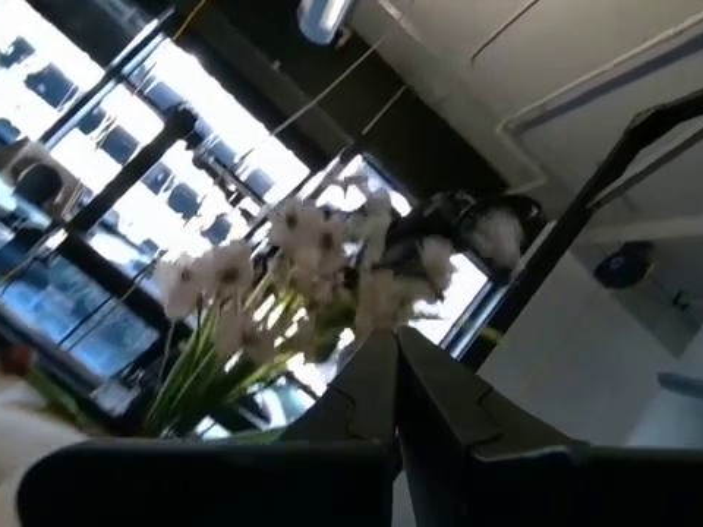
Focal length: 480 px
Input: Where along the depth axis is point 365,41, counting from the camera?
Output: ~331 cm
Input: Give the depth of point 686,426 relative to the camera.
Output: ~218 cm
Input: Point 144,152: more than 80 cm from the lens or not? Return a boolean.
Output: true
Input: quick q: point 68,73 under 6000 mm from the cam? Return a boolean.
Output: true
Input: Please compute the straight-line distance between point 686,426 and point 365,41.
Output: ~293 cm
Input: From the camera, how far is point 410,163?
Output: ~345 cm
